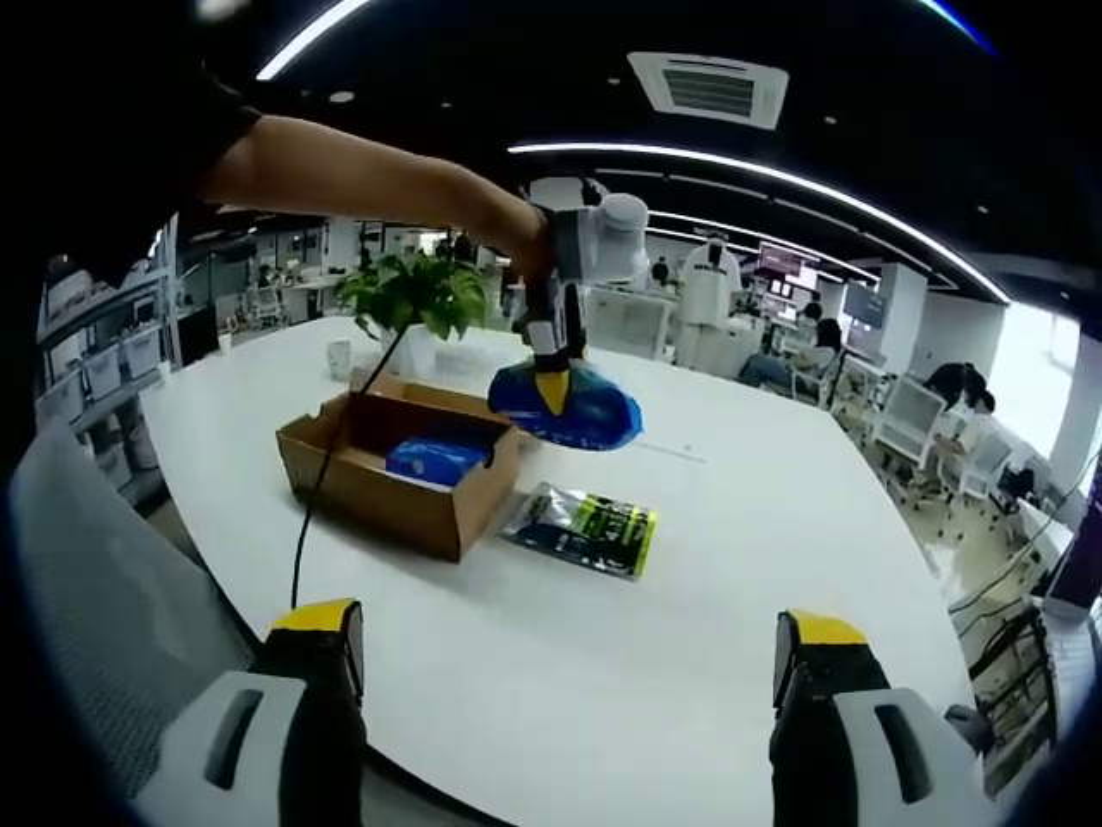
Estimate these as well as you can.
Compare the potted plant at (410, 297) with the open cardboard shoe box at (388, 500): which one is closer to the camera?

open cardboard shoe box

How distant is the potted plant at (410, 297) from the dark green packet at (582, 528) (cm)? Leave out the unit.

60.6

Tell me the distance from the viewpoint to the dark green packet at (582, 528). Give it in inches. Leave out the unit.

16.2

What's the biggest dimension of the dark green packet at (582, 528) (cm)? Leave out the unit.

16.0

